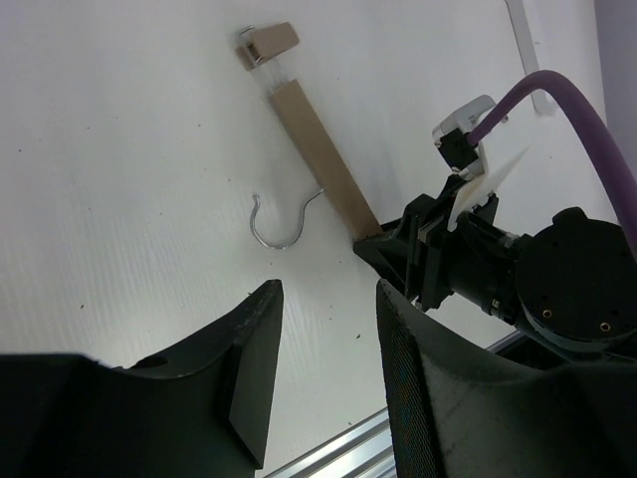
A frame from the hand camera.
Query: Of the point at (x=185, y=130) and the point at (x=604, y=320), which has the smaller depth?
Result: the point at (x=604, y=320)
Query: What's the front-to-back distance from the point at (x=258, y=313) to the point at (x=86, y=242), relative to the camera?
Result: 0.161 metres
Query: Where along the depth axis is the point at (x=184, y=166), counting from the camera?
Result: 0.300 metres
